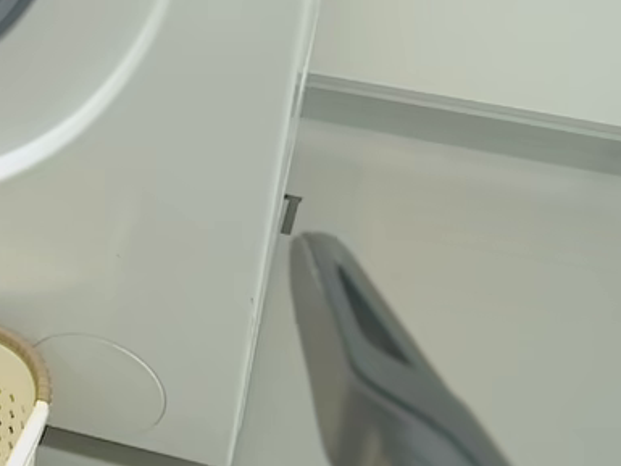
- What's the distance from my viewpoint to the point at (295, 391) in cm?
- Around 70.7 centimetres.
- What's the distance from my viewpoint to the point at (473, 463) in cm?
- Around 7.7 centimetres.
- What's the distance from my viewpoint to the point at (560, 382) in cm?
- Around 79.8 centimetres.
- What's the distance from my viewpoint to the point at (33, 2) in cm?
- Around 40.3 centimetres.
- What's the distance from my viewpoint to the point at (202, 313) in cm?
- Around 50.4 centimetres.
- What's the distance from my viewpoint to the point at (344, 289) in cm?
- Around 9.6 centimetres.
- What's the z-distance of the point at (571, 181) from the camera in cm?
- Around 110.4 centimetres.
